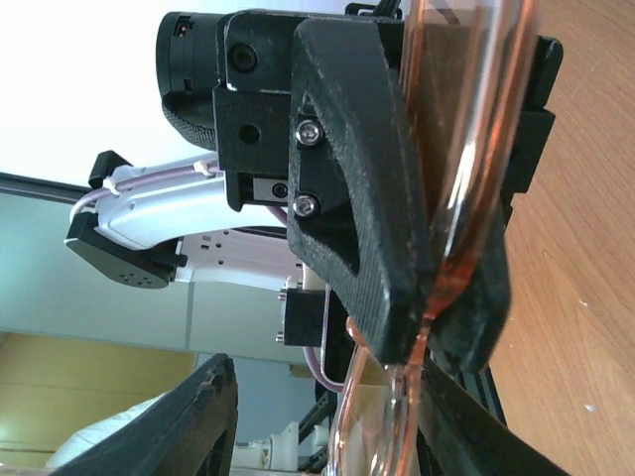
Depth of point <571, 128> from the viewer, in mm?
362
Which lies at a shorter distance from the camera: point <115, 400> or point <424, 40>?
point <424, 40>
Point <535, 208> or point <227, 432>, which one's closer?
point <227, 432>
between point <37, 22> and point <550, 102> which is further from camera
point <37, 22>
